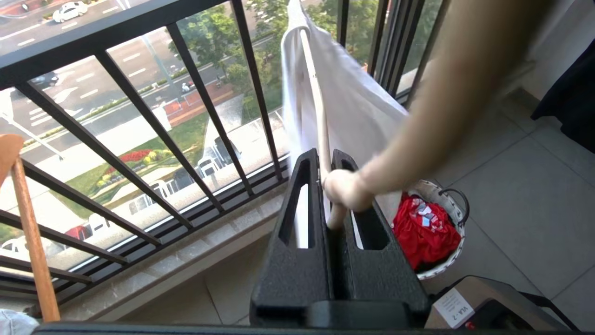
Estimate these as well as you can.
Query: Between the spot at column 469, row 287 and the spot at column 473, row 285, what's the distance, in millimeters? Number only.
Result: 17
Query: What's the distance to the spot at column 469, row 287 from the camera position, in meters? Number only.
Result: 0.974
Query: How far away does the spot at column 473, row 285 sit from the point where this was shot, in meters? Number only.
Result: 0.978
